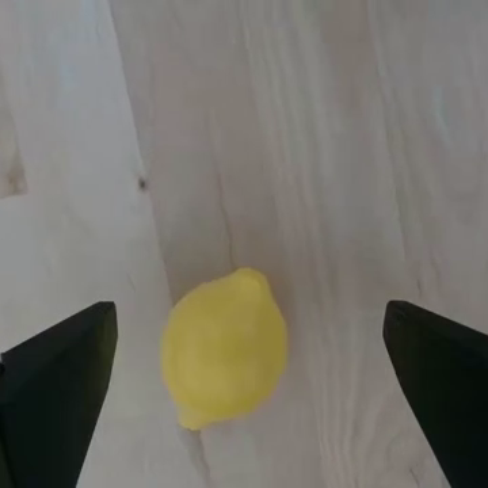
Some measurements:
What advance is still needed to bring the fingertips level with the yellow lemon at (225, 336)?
0.9 in
